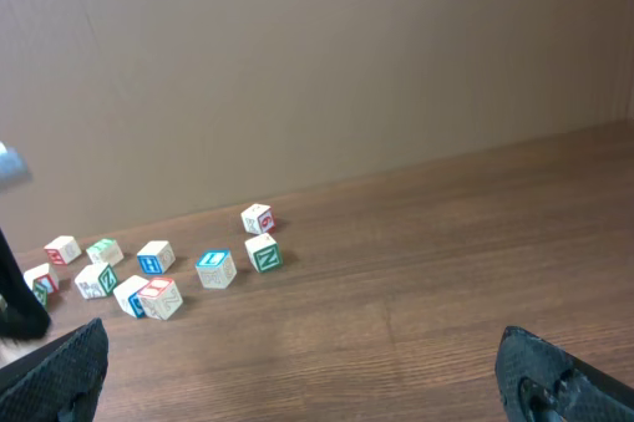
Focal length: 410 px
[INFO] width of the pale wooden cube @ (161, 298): 0.04 metres
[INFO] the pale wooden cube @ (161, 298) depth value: 0.41 metres
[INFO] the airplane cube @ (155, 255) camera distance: 0.49 metres
